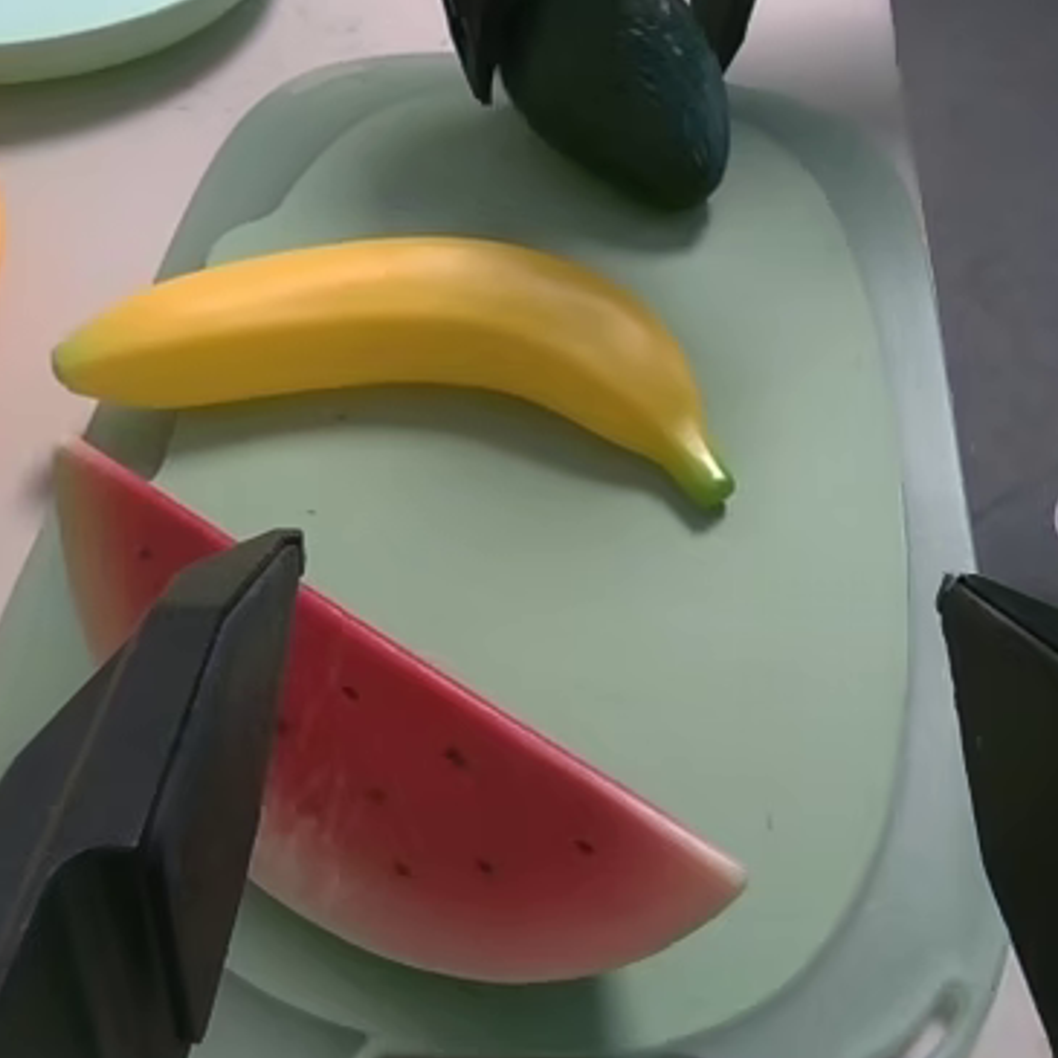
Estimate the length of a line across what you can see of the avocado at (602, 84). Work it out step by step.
Physical size ≈ 5.5 cm
Endpoints: (542, 135), (691, 11)
Apparent size = √((691 − 542)² + (135 − 11)²) = 194 px
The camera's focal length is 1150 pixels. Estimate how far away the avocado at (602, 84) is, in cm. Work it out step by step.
Depth = focal length × physical size ÷ apparent size = 1150 × 5.5 ÷ 194 = 32.6 cm
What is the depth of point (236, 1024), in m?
0.194
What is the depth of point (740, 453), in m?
0.276
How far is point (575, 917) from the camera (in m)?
0.167
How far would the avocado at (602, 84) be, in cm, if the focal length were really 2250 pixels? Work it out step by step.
Depth = focal length × physical size ÷ apparent size = 2250 × 5.5 ÷ 194 = 63.8 cm
